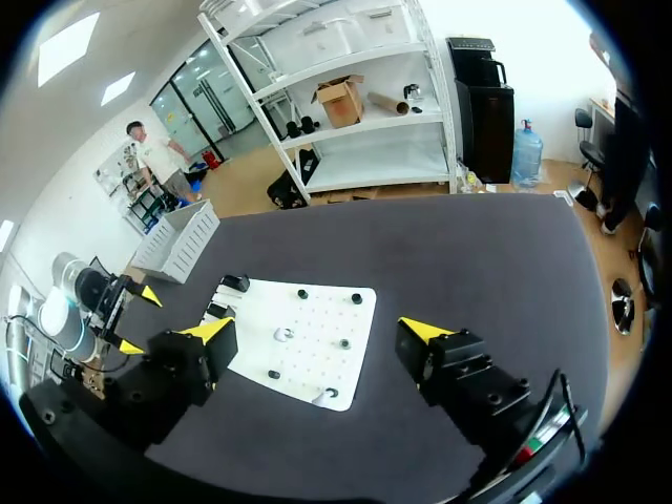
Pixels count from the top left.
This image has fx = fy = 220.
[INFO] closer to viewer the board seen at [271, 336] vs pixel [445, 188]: The board seen at [271, 336].
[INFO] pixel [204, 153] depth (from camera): 12.6 feet.
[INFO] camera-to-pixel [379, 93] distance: 4.0 feet.
